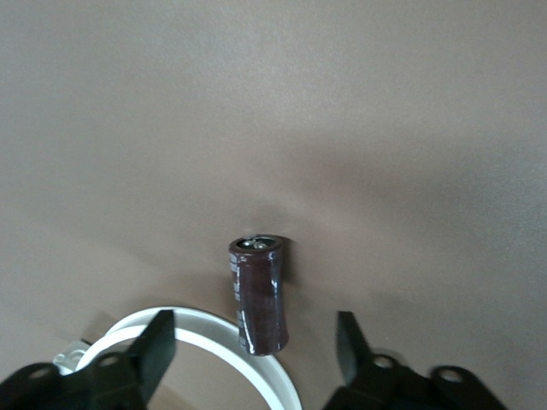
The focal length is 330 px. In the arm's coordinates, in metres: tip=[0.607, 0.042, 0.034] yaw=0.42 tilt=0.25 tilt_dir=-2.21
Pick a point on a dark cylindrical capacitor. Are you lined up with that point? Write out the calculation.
Dark cylindrical capacitor: pixel (257, 254)
Going straight down, the gripper lands at: (262, 319)
Error right in the image ≈ -0.002 m
Error up in the image ≈ 0.036 m
Image right, in the arm's axes = (cos(yaw), sin(yaw)) = (cos(0.42), sin(0.42)) = (0.913, 0.408)
Image up, in the arm's axes = (-sin(yaw), cos(yaw)) = (-0.408, 0.913)
Move = error right × image right + error up × image up = -0.002 × (0.913, 0.408) + 0.036 × (-0.408, 0.913) = (-0.017, 0.032) m
New position = tip + move = (0.607, 0.042) + (-0.017, 0.032) = (0.590, 0.074) m
Distance to move = √((-0.017)² + 0.032²) = 0.036 m
Lined up (within 0.02 m)? 0.036 ≥ 0.02, so no
